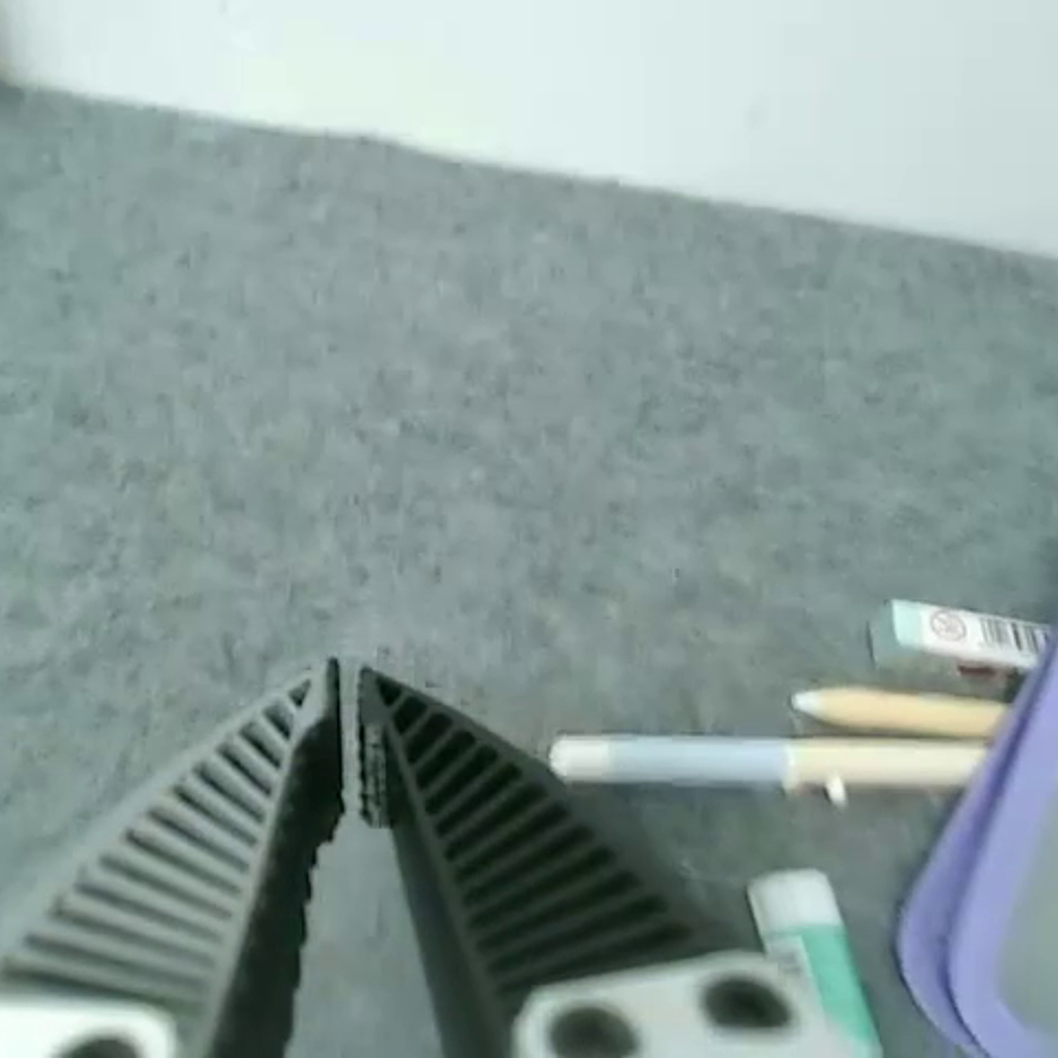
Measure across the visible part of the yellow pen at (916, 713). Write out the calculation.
Real span ≈ 5.8 cm
Edges: (791, 706), (1000, 718)
Span in pixels = sqrt((1000 - 791)^2 + (718 - 706)^2) = 209 px
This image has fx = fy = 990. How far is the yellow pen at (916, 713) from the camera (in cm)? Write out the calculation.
Depth = focal length * real span / span in pixels = 990 * 5.8 / 209 = 27.5 cm
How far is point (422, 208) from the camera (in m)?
0.419
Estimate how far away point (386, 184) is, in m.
0.427
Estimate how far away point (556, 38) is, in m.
0.402
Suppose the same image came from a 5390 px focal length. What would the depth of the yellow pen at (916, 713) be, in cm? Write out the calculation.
Depth = focal length * real span / span in pixels = 5390 * 5.8 / 209 = 149.6 cm
